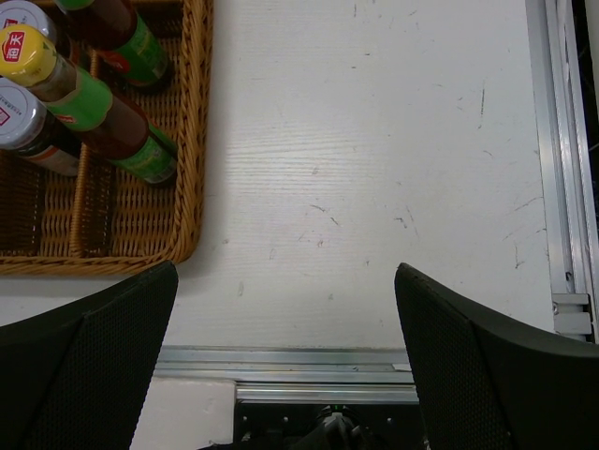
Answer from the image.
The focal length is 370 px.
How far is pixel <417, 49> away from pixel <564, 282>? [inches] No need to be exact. 12
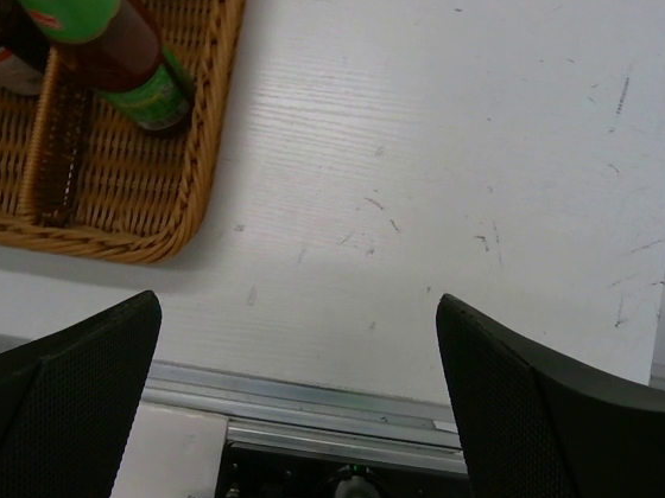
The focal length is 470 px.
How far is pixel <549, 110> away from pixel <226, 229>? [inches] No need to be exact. 10
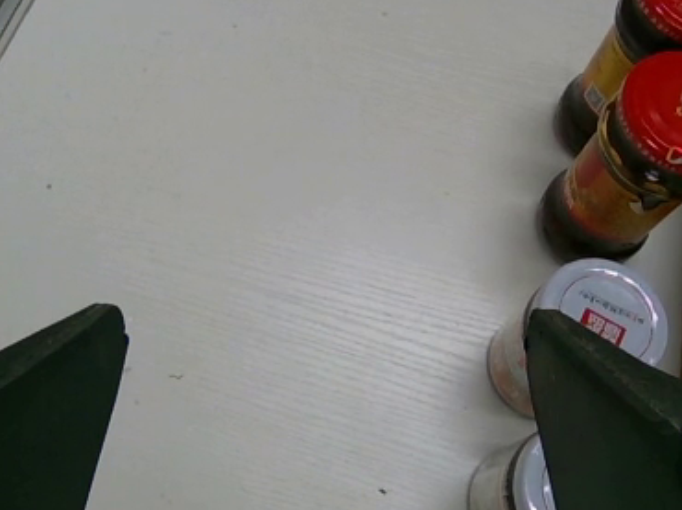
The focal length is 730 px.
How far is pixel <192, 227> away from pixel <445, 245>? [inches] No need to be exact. 6
